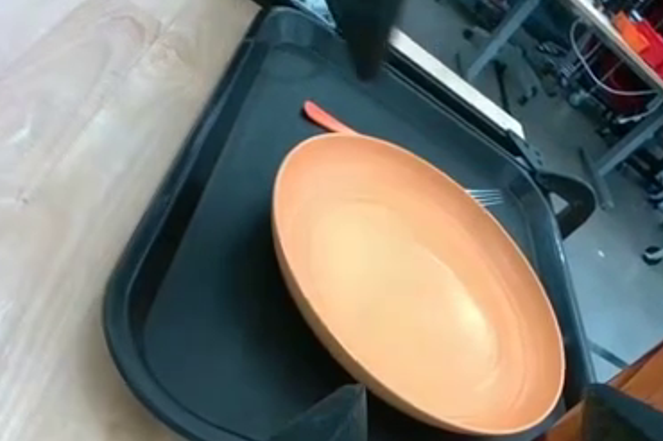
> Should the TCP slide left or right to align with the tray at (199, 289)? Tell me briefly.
Measured against the claw, the tray at (199, 289) lies left.
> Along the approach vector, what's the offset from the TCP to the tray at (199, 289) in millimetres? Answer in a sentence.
The fingertips would come level with the tray at (199, 289) after a forward move of 191mm.
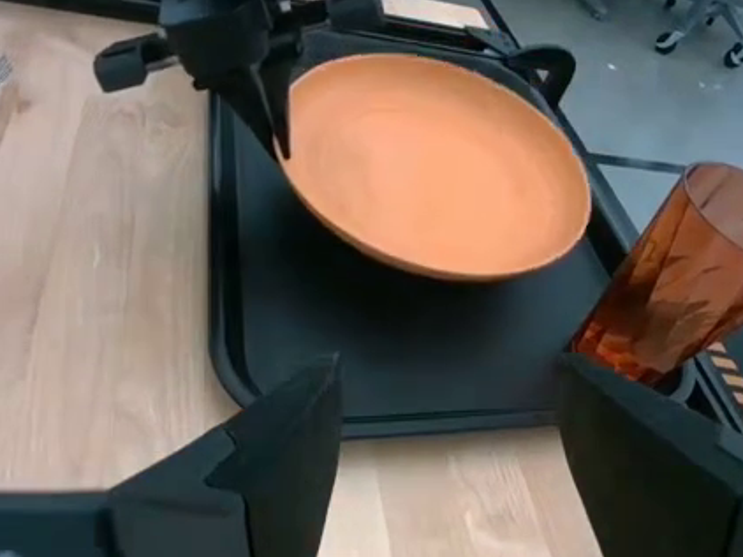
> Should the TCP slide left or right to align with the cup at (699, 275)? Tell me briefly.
Measured against the claw, the cup at (699, 275) lies right.
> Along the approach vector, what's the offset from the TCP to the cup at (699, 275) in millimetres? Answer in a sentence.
The fingertips would come level with the cup at (699, 275) after a forward move of 195mm.
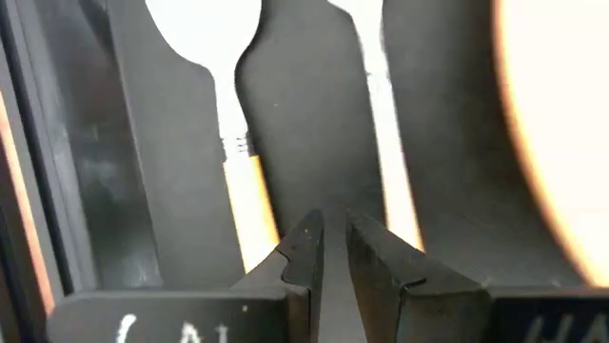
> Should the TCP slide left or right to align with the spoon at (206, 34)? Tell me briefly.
Measured against the claw, the spoon at (206, 34) lies left.
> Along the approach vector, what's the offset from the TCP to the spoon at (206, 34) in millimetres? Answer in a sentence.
The fingertips would come level with the spoon at (206, 34) after a forward move of 36mm.
